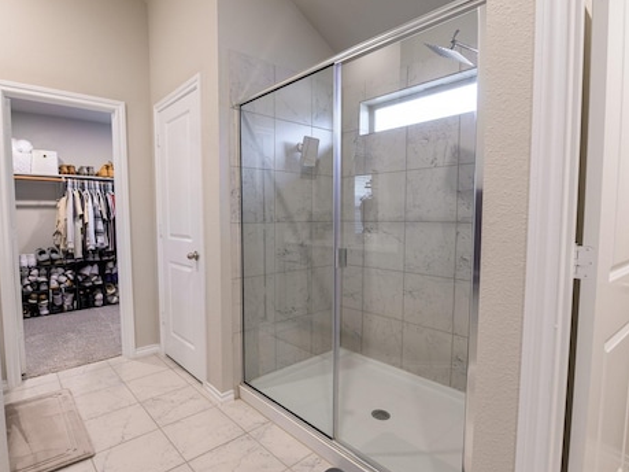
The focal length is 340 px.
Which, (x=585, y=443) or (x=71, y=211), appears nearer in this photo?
(x=585, y=443)

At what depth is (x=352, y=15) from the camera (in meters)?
2.44

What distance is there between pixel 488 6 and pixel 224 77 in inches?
61.0

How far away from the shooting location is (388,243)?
102 inches

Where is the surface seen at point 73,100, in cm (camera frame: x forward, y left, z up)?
(236, 178, 99)

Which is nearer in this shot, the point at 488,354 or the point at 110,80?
the point at 488,354

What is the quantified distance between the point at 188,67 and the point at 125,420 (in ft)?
7.48

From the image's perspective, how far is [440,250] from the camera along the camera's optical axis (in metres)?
2.37

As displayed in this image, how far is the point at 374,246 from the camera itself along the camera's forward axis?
2.64m

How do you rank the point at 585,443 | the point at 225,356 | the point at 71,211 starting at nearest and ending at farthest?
1. the point at 585,443
2. the point at 225,356
3. the point at 71,211

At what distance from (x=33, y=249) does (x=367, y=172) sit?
14.0 feet

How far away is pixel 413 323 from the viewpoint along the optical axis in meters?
2.53

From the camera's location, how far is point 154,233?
2.83 m

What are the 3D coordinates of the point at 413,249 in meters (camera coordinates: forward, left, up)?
(2.48, -0.68, -0.10)

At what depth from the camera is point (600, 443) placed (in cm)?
113

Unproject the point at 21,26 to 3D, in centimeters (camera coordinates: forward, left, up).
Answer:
(214, 199, 141)

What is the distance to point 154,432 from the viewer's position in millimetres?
1805

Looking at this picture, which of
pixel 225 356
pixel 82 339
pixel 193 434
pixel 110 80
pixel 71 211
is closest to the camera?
pixel 193 434

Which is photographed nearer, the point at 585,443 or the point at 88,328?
the point at 585,443

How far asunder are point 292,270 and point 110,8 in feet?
8.06

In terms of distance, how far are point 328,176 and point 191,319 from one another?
4.68 ft

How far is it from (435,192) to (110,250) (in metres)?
4.11

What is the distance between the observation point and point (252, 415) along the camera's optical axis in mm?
2031
